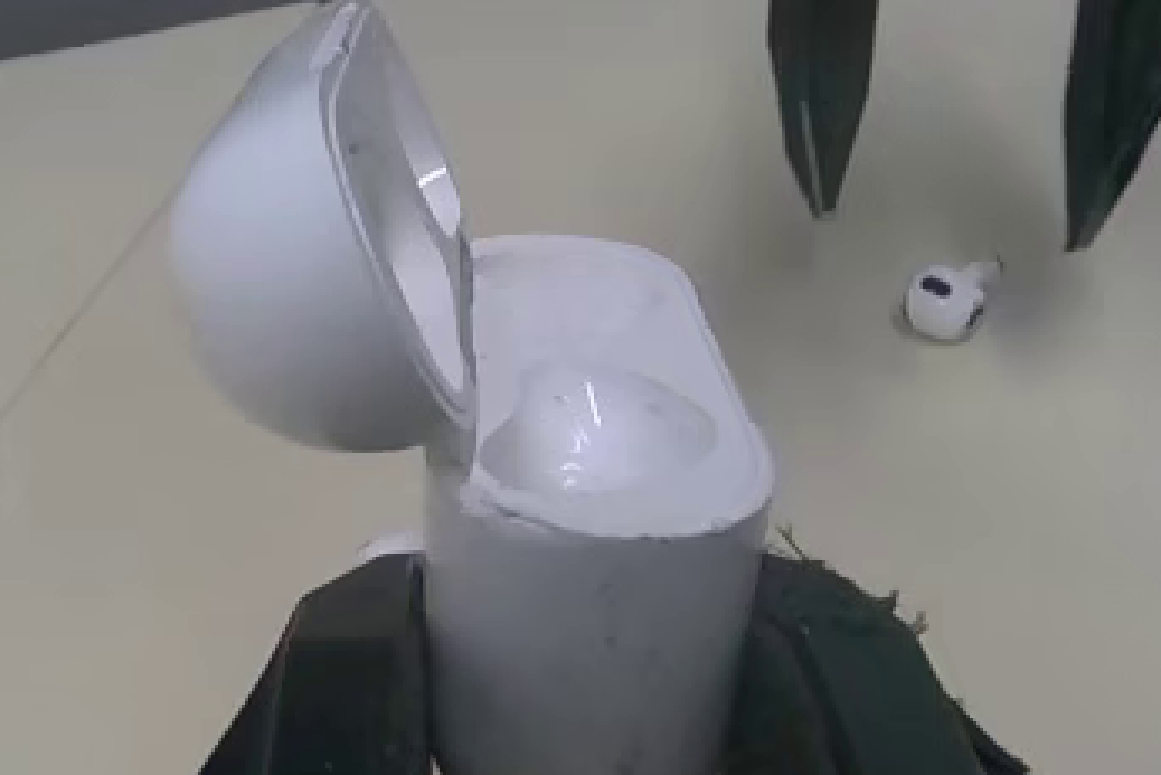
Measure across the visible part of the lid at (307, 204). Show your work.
Physical span ≈ 2.4 cm
Endpoints: (264, 60), (381, 452)
Apparent span = √((381 - 264)² + (452 - 60)²) = 409 px
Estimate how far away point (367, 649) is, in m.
0.077
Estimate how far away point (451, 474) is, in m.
0.078
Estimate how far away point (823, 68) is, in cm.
26.7
